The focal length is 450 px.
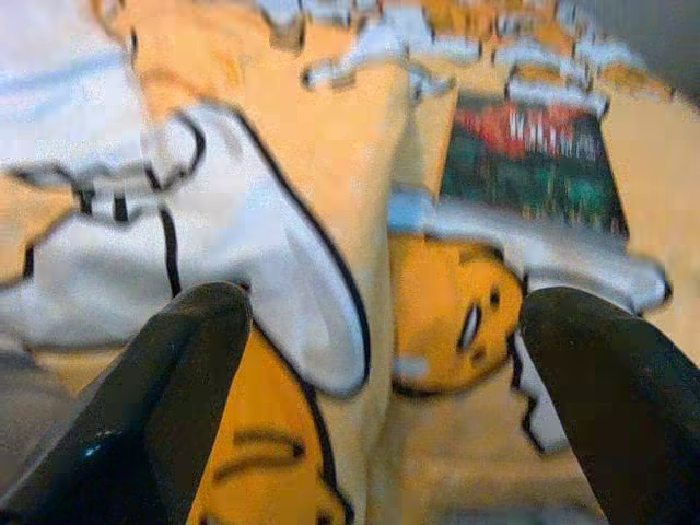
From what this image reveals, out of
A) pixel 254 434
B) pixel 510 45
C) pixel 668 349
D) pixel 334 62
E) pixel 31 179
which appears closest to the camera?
pixel 668 349

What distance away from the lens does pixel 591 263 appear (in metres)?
0.325

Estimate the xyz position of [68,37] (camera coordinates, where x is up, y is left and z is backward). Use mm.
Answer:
(227, 295, -446)

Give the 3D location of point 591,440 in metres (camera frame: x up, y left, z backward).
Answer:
(-0.032, -0.042, -0.079)

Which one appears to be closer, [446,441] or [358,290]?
[358,290]

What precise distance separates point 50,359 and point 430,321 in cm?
23.7

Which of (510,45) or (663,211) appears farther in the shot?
(510,45)

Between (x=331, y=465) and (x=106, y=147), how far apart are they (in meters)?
0.266

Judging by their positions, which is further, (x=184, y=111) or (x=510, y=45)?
(x=510, y=45)

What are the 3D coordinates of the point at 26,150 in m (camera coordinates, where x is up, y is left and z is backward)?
(0.078, 0.235, -0.310)

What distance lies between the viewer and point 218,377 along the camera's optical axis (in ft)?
0.283

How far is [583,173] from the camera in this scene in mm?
389

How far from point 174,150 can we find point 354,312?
0.169 meters

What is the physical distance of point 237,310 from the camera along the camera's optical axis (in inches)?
3.85

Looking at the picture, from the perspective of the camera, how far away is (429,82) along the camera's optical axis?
48.3 centimetres

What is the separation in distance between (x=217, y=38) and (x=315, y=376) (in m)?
0.354

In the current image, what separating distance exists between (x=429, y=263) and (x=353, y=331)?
91mm

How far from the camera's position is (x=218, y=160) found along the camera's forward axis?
11.13 inches

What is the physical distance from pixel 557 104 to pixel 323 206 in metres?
0.357

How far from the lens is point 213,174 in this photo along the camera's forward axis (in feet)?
0.905

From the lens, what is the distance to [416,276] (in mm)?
301

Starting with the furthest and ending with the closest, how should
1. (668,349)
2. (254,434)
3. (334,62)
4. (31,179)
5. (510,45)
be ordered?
(510,45), (334,62), (31,179), (254,434), (668,349)

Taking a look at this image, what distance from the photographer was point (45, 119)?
13.62 inches
